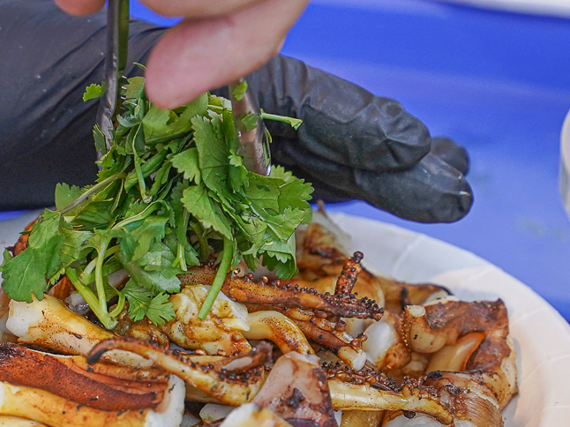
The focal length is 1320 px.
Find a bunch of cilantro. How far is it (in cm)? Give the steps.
Pixel: (161, 212)
Opposite edges: (2, 275), (296, 122)
Apparent span = √((296 − 2)² + (275 − 122)²) = 331 px
True span ≈ 9.2 cm
Depth = focal length × true span / apparent span = 1320 × 9.2 / 331 = 36.7 cm
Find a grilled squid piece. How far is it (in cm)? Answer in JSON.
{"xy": [62, 393], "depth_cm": 34.3}
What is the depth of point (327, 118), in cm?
43.2
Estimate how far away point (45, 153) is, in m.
0.481
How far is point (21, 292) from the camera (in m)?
0.363
